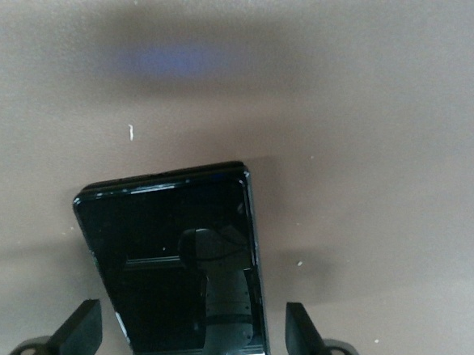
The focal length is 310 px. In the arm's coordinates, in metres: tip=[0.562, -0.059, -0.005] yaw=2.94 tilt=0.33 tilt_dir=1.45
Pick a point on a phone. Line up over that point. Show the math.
Phone: at (171, 236)
Going straight down, the gripper lands at: (196, 309)
Gap right in the image ≈ -0.008 m
Gap up in the image ≈ 0.051 m
Image right, in the arm's axes = (cos(yaw), sin(yaw)) = (cos(2.94), sin(2.94)) = (-0.980, 0.200)
Image up, in the arm's axes = (-sin(yaw), cos(yaw)) = (-0.200, -0.980)
Move = gap right × image right + gap up × image up = -0.008 × (-0.980, 0.200) + 0.051 × (-0.200, -0.980) = (-0.002, -0.052) m
Target = tip + move = (0.562, -0.059) + (-0.002, -0.052) = (0.560, -0.111) m
Distance to move = √((-0.002)² + (-0.052)²) = 0.052 m
Lined up already (within 0.02 m)? 0.052 ≥ 0.02, so no
